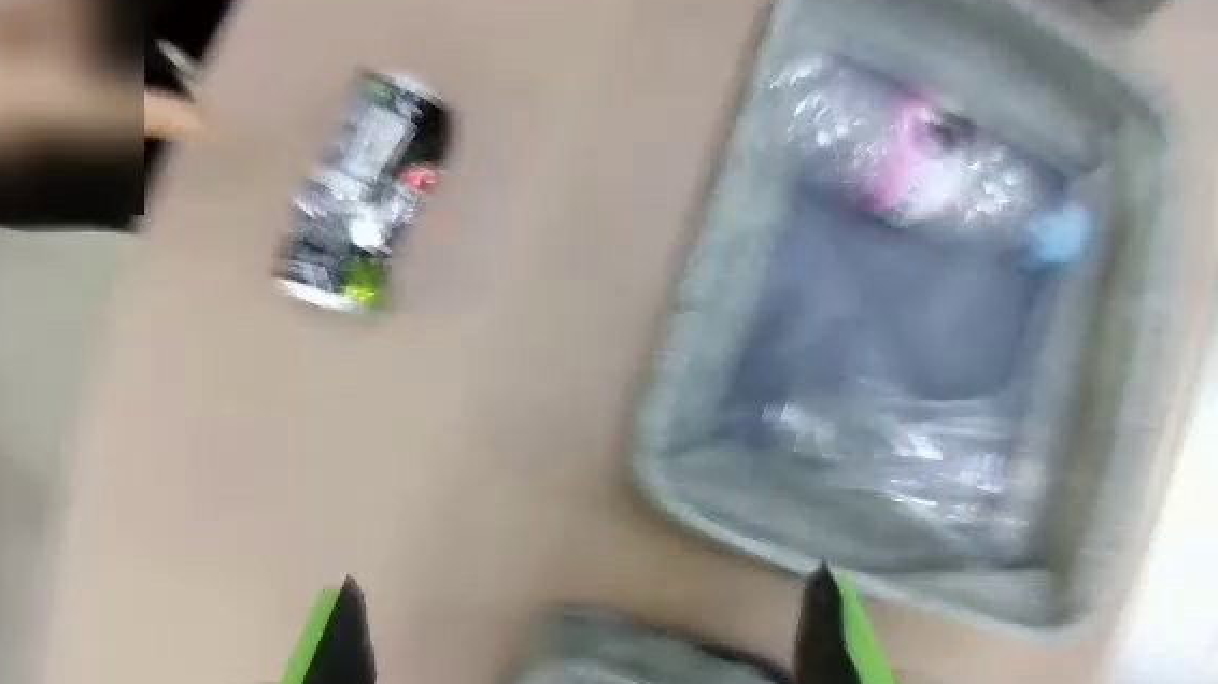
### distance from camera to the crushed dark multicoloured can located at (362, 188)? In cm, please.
34 cm

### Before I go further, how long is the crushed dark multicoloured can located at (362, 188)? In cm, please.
11 cm

